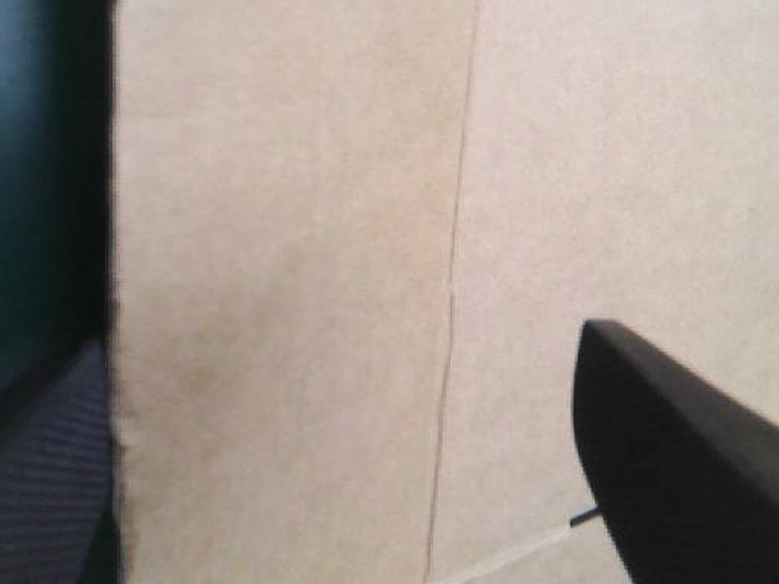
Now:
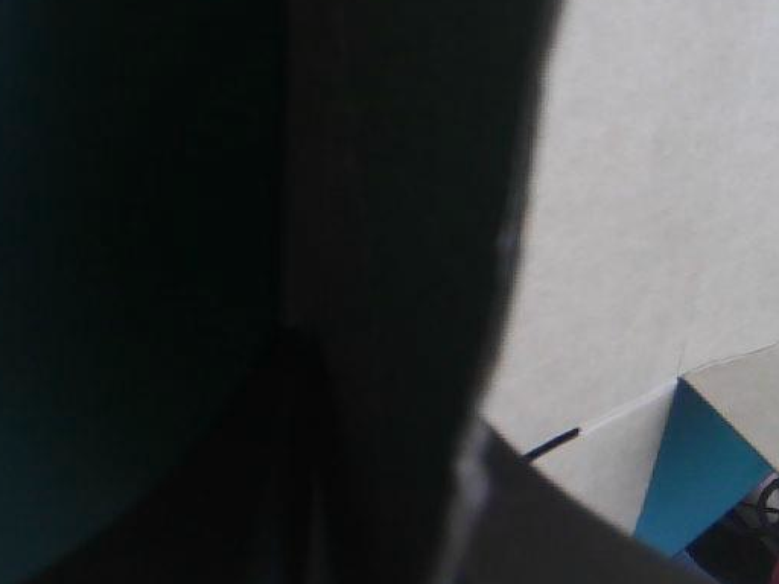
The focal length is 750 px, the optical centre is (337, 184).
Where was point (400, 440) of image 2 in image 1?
on the gripper
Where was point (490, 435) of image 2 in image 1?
on the gripper
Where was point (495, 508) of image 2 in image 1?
on the gripper
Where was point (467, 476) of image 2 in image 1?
on the gripper
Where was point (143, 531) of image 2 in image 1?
on the gripper
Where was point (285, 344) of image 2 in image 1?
on the gripper
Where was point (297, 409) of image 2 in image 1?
on the gripper
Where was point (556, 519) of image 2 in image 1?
on the gripper
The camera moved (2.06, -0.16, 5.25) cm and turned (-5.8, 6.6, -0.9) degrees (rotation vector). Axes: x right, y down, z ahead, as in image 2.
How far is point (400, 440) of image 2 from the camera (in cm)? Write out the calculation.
Match in image 1: it moves with the camera, so can't triangulate
Depth by eye ≈ 8.6 cm
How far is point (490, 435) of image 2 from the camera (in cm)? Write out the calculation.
Match in image 1: it moves with the camera, so can't triangulate
Depth by eye ≈ 8.4 cm
